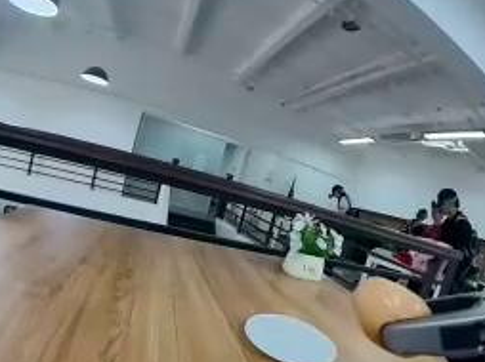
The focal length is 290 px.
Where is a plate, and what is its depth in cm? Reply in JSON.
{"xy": [293, 338], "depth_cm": 45.3}
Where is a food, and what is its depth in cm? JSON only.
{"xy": [390, 301], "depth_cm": 24.4}
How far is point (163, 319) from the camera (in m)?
0.410
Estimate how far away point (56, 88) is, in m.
4.543
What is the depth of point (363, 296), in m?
0.262
